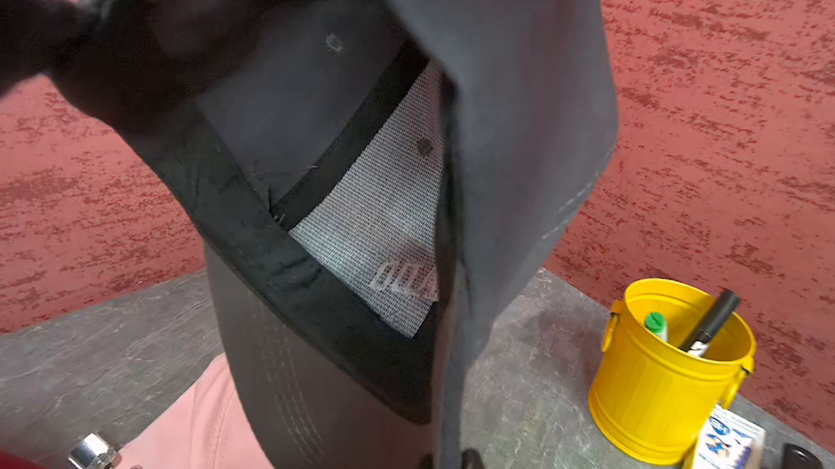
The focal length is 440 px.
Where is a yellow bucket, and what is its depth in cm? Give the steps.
Pixel: (656, 390)
Endpoints: (611, 441), (711, 296)
Size in pixels = sqrt((711 - 611)**2 + (441 - 296)**2) = 176 px
Physical size ~ 14.6 cm
Distance from the camera = focal length * physical size / size in pixels = 440 * 14.6 / 176 = 36.5 cm
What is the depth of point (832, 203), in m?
0.40
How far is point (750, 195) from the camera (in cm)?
44.3
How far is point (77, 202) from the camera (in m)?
0.40
